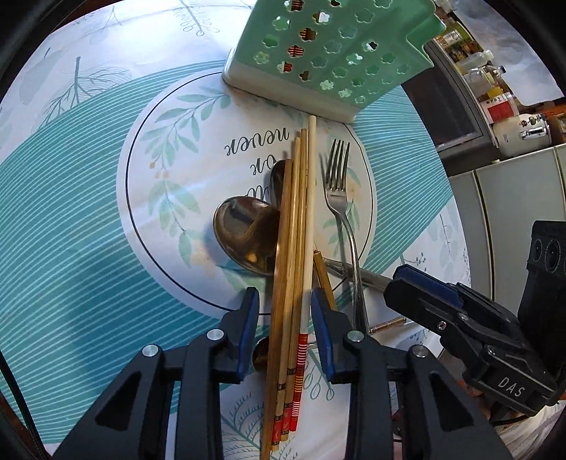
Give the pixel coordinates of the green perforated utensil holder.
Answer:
(332, 53)

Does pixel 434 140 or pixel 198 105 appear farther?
pixel 434 140

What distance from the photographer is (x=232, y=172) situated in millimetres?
125

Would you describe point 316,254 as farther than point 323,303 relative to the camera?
Yes

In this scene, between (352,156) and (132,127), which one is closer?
(132,127)

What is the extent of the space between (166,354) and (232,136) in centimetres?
12.8

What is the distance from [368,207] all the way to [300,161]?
0.075 m

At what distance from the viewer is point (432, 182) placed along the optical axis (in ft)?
0.782

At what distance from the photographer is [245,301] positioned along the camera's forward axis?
0.101 m

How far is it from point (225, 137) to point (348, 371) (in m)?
0.141

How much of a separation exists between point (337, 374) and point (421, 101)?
0.812 meters

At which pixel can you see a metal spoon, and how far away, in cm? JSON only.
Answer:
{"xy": [244, 233], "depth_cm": 12.0}

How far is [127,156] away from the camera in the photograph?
98 millimetres

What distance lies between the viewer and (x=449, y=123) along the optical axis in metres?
0.453

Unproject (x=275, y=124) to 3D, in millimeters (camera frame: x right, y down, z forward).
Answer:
(-5, -83, 143)

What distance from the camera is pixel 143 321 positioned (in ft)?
0.308

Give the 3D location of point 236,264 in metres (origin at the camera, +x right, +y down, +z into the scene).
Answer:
(-0.026, 0.015, 0.120)

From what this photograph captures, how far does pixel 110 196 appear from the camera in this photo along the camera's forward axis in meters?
0.093

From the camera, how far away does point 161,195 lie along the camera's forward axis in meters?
0.106
